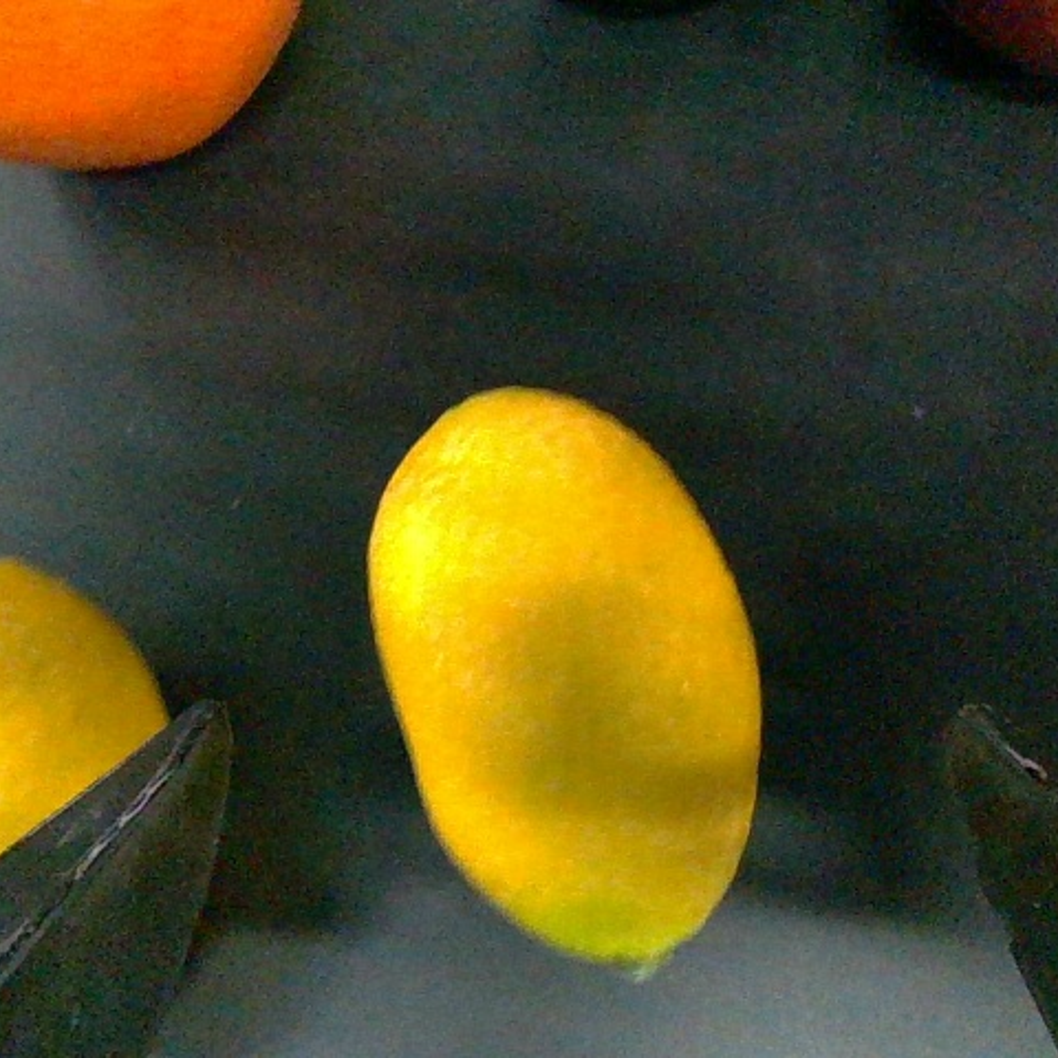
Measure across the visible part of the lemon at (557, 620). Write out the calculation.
Real size ≈ 8.5 cm
Edges: (489, 390), (658, 961)
Size in pixels = √((658 - 489)² + (961 - 390)²) = 595 px
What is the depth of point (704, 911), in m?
0.12
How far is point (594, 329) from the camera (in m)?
0.18
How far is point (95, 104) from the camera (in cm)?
15.1
